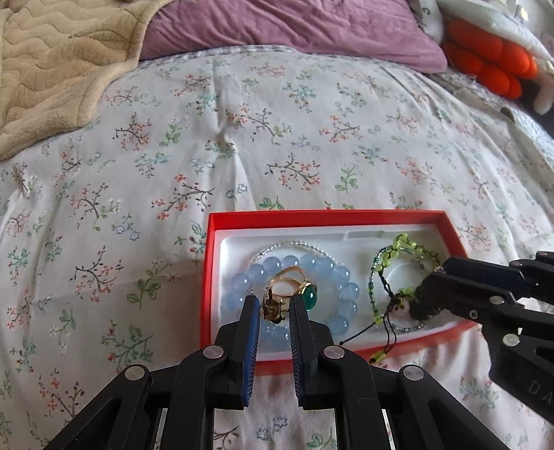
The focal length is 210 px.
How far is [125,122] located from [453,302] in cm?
38.8

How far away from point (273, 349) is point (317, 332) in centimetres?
4.5

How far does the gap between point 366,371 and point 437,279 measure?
0.264 ft

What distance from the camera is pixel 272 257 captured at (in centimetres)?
15.7

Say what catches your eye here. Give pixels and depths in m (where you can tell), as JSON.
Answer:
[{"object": "floral bedspread", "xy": [242, 121], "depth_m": 0.285}, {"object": "green stone", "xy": [305, 294]}, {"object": "small gold earring", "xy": [272, 307], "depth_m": 0.133}, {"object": "red box", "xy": [381, 217], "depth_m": 0.170}, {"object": "blue bead bracelet", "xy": [332, 273]}]

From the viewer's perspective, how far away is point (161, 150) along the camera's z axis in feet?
0.883

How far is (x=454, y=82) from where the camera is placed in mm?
470

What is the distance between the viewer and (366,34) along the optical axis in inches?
17.74

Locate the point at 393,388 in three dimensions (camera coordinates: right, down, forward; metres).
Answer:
(0.036, 0.048, 0.062)

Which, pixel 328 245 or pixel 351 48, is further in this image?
pixel 351 48

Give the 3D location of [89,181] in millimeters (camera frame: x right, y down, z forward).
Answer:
(-224, -62, 236)

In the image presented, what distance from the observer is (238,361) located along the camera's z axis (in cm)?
7.3

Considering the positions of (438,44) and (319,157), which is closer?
(319,157)

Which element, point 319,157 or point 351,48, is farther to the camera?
point 351,48

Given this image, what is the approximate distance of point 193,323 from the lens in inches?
6.40

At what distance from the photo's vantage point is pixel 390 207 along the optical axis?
0.803 feet

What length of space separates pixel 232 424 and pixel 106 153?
33.3 centimetres

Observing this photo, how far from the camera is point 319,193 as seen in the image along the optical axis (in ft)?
0.801
